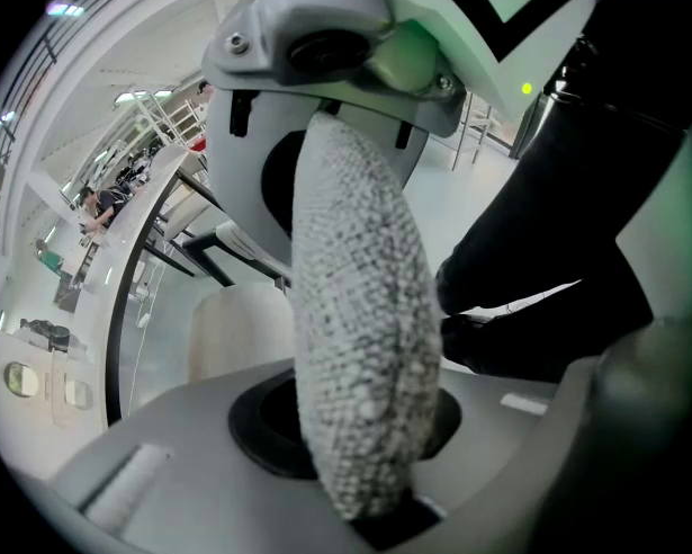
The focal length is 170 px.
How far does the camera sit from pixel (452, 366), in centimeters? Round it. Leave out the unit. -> 68
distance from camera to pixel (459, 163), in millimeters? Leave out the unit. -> 1202
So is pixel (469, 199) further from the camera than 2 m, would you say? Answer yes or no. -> No.
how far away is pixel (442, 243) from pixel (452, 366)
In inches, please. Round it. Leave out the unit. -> 26
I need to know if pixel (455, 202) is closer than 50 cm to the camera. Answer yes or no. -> No.
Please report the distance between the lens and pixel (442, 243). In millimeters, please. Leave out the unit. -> 927
